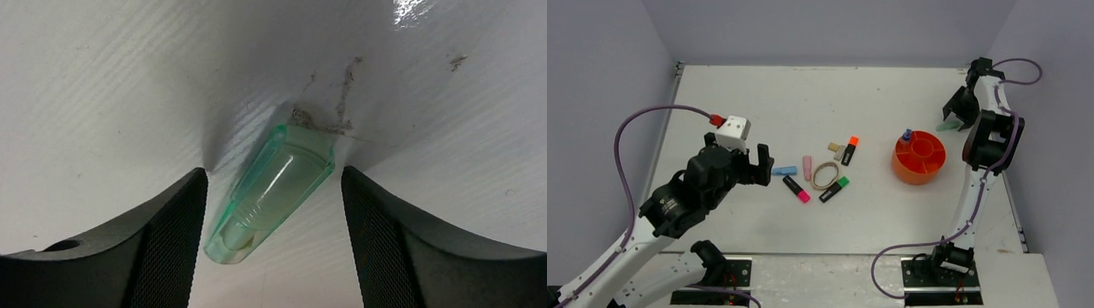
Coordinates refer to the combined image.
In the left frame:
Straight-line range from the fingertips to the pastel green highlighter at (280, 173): 0.5 in.
